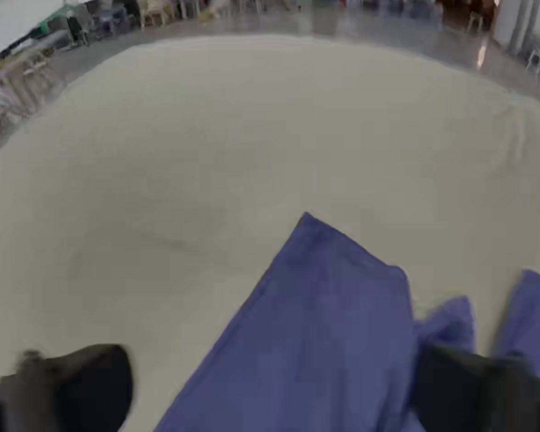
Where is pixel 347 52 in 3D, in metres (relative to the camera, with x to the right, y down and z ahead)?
(0.213, -0.455, 0.613)

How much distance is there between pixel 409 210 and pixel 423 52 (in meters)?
2.936

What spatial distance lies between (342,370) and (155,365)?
0.172m

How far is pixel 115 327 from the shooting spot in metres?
0.229

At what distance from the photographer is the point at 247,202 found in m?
0.311

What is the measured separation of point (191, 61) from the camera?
663 mm

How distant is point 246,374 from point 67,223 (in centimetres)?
34.2

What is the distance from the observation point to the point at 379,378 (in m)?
0.180

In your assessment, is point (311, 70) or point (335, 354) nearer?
point (335, 354)

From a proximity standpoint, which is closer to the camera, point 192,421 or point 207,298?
point 192,421

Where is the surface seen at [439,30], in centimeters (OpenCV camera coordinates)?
(272.1, -302.3, 291.2)

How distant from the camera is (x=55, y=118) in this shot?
0.594m

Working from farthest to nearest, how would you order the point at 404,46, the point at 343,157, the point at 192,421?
the point at 404,46 > the point at 343,157 > the point at 192,421

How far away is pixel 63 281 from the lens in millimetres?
265

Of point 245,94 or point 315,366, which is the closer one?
point 315,366

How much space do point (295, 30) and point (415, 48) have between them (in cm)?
138.3

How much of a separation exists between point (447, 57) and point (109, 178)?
3.269 metres

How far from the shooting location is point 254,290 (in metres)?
0.245

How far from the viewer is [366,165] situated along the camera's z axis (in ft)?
1.095

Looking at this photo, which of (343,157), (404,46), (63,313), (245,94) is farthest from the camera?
(404,46)

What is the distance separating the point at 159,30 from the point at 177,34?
876mm

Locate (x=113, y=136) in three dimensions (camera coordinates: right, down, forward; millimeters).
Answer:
(-316, -161, 449)

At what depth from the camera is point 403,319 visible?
0.210 metres
